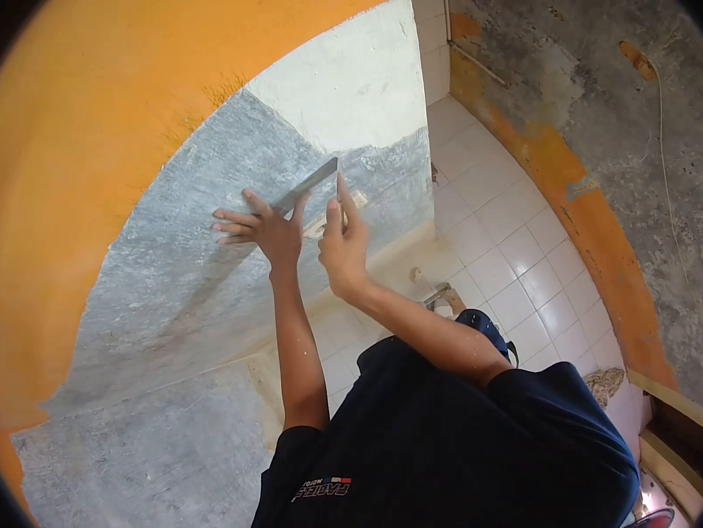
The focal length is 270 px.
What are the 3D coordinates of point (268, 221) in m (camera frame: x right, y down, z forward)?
(-0.139, -0.071, 0.438)

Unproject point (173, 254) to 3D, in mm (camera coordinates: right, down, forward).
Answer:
(-288, -17, 370)

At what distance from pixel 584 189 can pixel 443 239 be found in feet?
3.583

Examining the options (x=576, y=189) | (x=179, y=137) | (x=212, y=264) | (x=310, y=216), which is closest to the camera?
(x=179, y=137)

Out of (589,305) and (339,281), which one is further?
(589,305)

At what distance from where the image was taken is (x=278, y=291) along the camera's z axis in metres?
0.446

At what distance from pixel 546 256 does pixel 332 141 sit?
195.2cm

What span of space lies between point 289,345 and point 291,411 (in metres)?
0.106

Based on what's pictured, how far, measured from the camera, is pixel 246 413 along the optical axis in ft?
5.261

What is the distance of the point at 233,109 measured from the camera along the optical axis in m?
0.220

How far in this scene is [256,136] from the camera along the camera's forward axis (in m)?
0.273

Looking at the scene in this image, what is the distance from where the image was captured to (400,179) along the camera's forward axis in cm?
61.5

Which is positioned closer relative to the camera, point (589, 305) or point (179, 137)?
point (179, 137)

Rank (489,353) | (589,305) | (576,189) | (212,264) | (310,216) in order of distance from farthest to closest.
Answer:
(589,305) → (576,189) → (310,216) → (212,264) → (489,353)

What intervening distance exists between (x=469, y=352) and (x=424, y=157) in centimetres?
42.1

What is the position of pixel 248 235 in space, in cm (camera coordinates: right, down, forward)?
(-17.9, -5.0, 44.4)

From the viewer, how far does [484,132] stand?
1.752 meters

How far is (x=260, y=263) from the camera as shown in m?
0.615

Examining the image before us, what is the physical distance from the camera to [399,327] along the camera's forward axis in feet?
1.163

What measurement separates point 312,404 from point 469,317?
1.203 ft

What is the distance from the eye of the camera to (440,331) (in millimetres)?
340

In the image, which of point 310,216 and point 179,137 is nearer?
point 179,137

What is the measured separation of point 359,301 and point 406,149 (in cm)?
31.6
